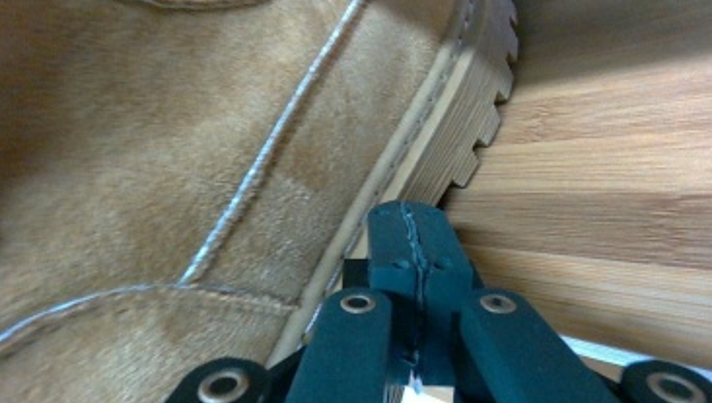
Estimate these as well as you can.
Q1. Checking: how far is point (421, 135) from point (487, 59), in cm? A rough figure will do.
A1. 3 centimetres

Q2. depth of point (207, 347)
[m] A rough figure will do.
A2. 0.09 metres

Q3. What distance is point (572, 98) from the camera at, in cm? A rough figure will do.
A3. 14 centimetres

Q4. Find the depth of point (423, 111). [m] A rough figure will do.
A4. 0.11 metres

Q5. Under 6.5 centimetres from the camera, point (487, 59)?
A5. No

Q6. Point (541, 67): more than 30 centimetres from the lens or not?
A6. No

